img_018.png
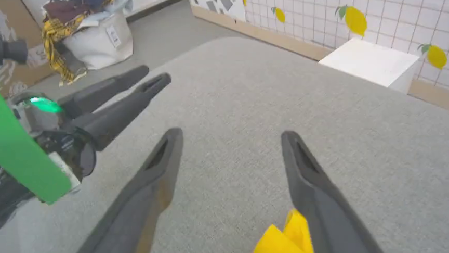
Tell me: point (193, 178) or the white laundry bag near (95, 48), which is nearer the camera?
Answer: Point (193, 178)
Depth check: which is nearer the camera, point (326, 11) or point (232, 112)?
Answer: Point (232, 112)
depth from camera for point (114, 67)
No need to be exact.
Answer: Roughly 151 cm
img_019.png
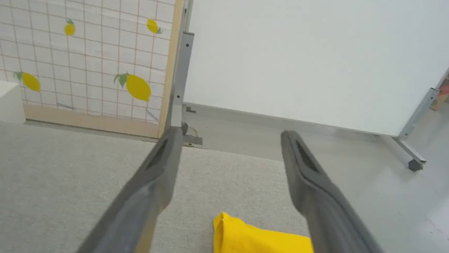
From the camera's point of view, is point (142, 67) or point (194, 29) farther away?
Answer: Point (194, 29)
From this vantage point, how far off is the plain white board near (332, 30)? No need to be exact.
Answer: Roughly 100 cm
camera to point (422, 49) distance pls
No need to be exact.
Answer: Roughly 108 cm
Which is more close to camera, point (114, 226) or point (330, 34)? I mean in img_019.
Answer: Point (114, 226)
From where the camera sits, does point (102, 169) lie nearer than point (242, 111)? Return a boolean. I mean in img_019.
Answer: True
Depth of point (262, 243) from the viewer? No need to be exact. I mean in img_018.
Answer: Roughly 22 cm
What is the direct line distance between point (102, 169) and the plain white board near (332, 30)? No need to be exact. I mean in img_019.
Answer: Roughly 99 cm
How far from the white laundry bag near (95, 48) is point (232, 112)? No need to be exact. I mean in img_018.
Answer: Roughly 140 cm
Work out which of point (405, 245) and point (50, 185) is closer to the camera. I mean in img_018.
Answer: Point (50, 185)
